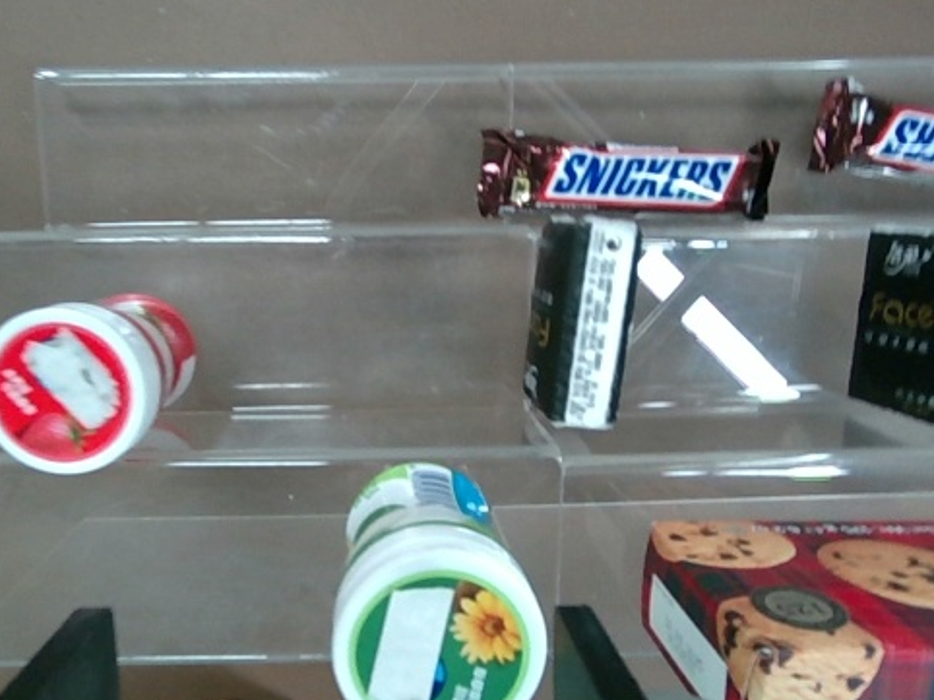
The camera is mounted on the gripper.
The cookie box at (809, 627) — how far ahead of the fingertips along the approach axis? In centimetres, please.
4.1 cm
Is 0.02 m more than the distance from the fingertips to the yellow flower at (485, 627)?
No
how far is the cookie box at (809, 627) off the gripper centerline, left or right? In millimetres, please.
123 mm to the right
